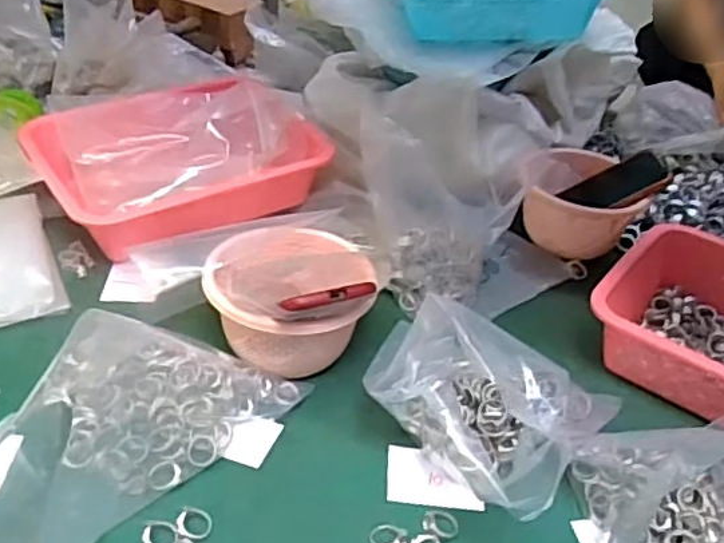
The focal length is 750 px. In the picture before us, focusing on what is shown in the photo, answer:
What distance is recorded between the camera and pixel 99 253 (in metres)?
0.79

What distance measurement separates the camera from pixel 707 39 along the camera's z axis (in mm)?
1213

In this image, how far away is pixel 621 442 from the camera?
0.61 meters

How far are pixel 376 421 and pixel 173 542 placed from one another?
0.649 feet

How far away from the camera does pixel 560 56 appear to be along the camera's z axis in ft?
3.23

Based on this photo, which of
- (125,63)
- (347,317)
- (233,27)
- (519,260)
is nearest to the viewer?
(347,317)

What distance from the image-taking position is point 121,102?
88.9cm

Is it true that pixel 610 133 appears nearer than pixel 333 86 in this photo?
No

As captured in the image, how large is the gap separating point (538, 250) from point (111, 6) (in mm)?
629

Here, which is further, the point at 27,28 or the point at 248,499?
the point at 27,28

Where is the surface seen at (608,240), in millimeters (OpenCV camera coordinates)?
(281, -36, 855)

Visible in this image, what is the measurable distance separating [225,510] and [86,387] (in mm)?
163

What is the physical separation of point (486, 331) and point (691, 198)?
1.735ft

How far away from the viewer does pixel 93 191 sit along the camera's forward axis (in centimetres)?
81.0

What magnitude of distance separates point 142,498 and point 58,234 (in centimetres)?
39.1

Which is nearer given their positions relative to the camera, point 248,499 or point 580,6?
point 248,499

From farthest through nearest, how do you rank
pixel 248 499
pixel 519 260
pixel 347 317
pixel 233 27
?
pixel 233 27 → pixel 519 260 → pixel 347 317 → pixel 248 499

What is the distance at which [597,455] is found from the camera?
2.030 feet

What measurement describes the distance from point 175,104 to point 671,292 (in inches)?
23.75

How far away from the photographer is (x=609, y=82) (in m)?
1.13

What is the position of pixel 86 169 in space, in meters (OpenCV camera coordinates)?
(-0.304, -0.113, 0.829)

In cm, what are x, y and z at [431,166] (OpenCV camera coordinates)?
(8.4, -12.7, 90.4)

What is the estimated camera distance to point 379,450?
0.62 metres
